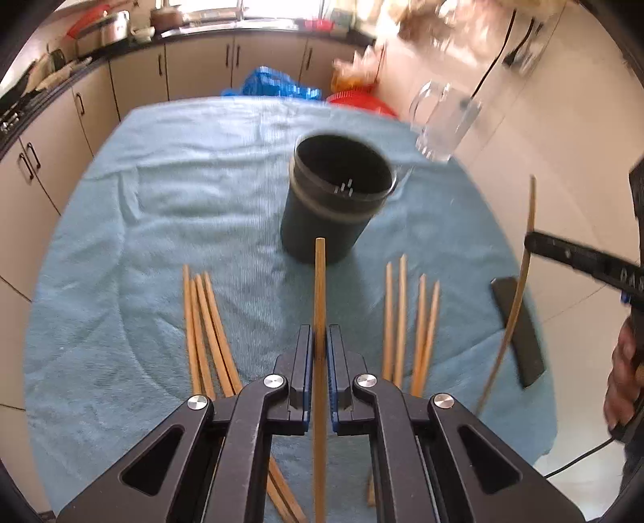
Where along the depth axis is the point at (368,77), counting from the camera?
87.3 centimeters.
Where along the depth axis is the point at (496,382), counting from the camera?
21.5 centimeters.
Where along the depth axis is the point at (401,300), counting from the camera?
24.1 centimeters.
